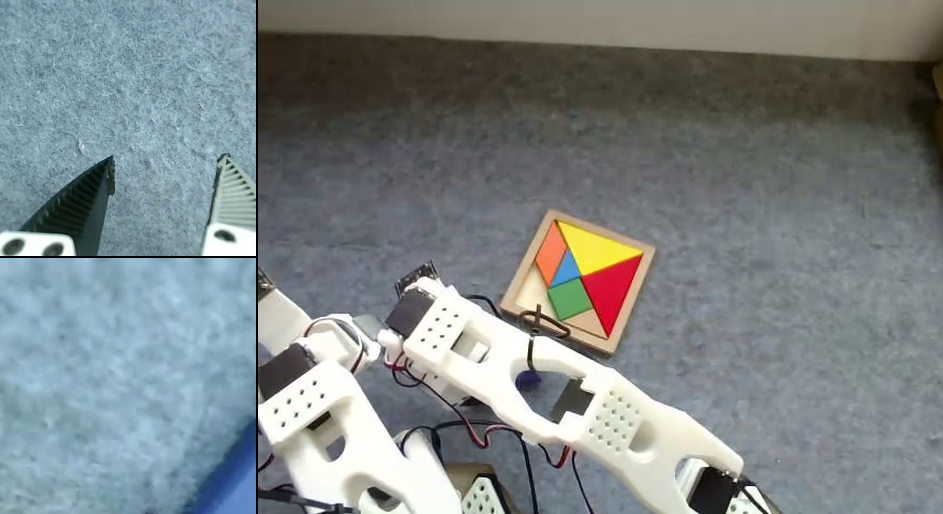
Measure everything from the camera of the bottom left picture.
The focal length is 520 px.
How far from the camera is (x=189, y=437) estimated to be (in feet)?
0.322

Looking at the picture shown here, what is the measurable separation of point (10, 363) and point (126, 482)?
0.033 metres

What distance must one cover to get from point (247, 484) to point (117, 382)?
0.031 meters

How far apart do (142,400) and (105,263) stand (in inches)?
1.00

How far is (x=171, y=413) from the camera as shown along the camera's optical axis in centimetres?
9.5

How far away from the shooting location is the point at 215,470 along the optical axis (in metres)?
0.103

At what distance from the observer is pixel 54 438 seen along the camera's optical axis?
0.097 metres

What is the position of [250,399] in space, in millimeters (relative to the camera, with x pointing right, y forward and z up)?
(22, 94, -2)

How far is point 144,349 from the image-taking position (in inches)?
3.43

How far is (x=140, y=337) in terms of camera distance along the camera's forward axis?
0.282 feet

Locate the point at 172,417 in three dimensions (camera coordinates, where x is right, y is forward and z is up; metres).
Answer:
(0.008, 0.096, -0.006)

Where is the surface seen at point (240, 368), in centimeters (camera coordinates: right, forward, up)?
(1.9, 9.0, 0.3)

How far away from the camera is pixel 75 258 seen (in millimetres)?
78

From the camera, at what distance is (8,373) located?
89mm

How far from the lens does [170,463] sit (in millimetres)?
102

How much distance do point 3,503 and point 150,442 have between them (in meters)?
0.032
